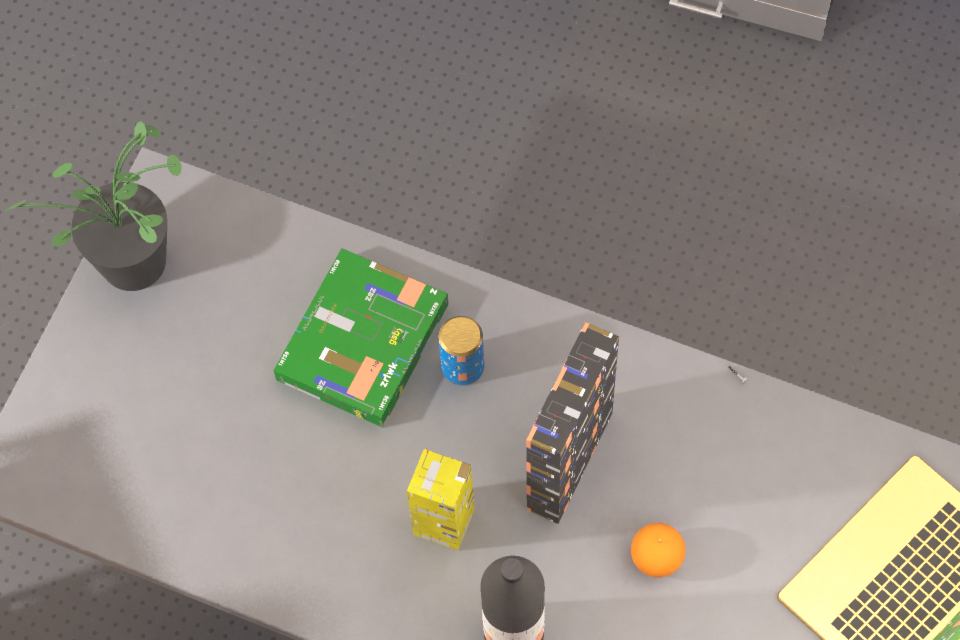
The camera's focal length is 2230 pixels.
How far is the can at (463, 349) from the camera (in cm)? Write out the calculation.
Real size ≈ 6.4 cm
Edges: (440, 351), (483, 349)
Size in the image = √((483 − 440)² + (351 − 349)²) = 43 px
Distance = focal length × real size / size in the image = 2230 × 6.4 / 43 = 331.9 cm
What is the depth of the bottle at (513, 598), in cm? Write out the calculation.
Real size ≈ 8.6 cm
Edges: (481, 598), (544, 598)
Size in the image = 544 − 481 = 63 px
Distance = focal length × real size / size in the image = 2230 × 8.6 / 63 = 304.4 cm
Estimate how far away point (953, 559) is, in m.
3.276
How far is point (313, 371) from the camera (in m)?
3.389
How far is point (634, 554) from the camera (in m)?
3.251
